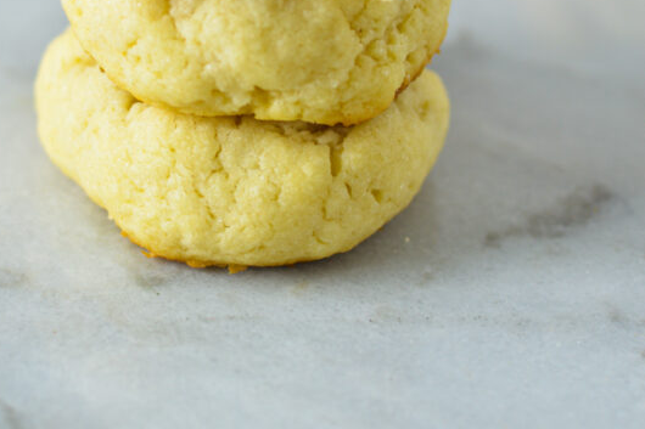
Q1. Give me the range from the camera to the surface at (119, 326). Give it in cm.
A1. approximately 25.5 cm

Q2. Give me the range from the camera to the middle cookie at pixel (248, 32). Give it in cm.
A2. approximately 25.0 cm

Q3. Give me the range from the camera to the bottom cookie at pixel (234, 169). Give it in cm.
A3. approximately 26.1 cm

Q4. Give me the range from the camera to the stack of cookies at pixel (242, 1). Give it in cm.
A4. approximately 25.1 cm

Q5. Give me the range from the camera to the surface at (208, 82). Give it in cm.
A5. approximately 25.4 cm

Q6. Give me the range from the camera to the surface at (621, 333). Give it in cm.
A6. approximately 25.9 cm

